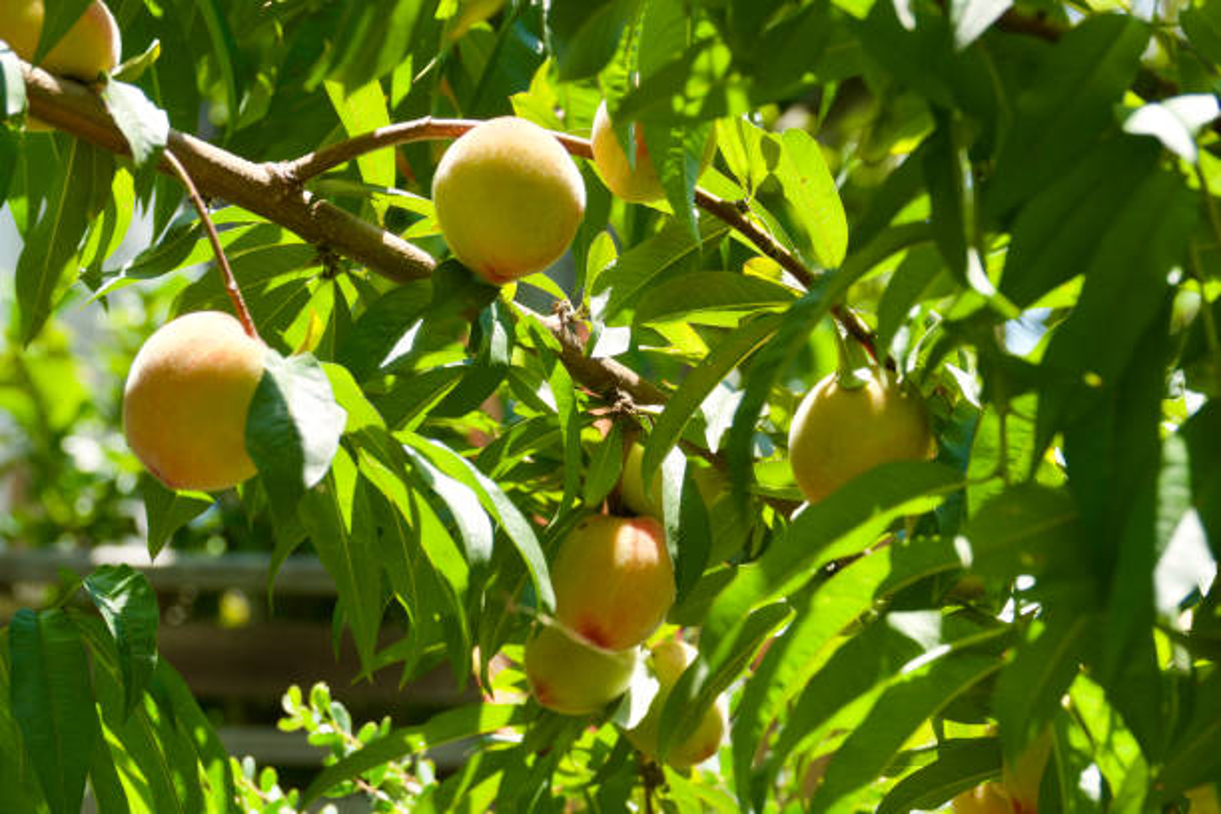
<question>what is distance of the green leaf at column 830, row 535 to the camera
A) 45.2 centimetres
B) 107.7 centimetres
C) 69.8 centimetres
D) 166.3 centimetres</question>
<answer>C)</answer>
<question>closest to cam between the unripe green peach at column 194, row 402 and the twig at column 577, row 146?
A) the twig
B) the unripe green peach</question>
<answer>B)</answer>
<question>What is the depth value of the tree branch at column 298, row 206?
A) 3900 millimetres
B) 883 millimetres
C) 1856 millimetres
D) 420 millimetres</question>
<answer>B)</answer>
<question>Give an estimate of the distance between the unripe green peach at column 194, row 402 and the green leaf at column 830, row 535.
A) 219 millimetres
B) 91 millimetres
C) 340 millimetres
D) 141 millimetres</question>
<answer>A)</answer>
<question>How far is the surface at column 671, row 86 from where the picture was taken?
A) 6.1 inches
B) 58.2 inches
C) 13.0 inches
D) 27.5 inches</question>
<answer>D)</answer>
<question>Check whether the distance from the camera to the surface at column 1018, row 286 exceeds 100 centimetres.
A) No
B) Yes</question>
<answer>A)</answer>
